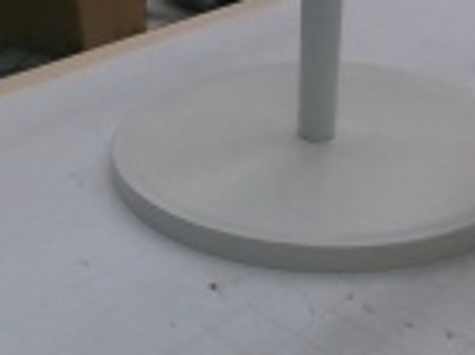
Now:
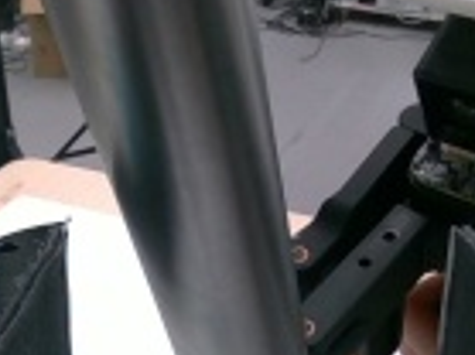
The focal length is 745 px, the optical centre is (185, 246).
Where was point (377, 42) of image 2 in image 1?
out of view
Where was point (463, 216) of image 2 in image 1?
out of view
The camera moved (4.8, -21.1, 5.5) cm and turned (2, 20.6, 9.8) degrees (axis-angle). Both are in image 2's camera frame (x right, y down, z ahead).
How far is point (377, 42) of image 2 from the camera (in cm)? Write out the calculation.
In image 1: out of view, so can't triangulate
Depth ≈ 335.4 cm
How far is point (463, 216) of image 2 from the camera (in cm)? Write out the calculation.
In image 1: out of view, so can't triangulate
Depth ≈ 18.3 cm
